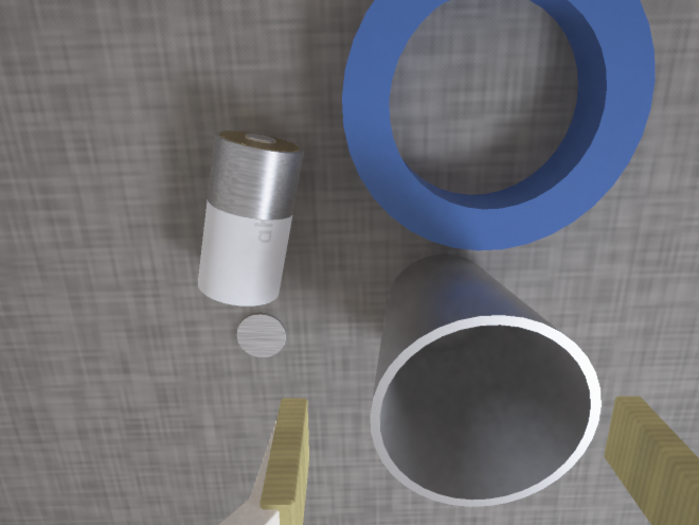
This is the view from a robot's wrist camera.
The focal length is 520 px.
Less than 50 centimeters from the camera: is that where the coin at (261,335) is?

yes

Tell me the distance from the camera to the battery at (248,216). Reply in plain English.

18.7 centimeters.

The surface at (644,249) or the surface at (505,484), which one's closer? Reply in plain English.

That would be the surface at (505,484).

How far into the scene is the cup at (476,388), counting from the camera? Reply in plain English.

Depth: 21.4 centimeters.

Where along the depth axis is the surface at (113,5), counting from the camera? Reply in plain English.

19.2 centimeters from the camera.

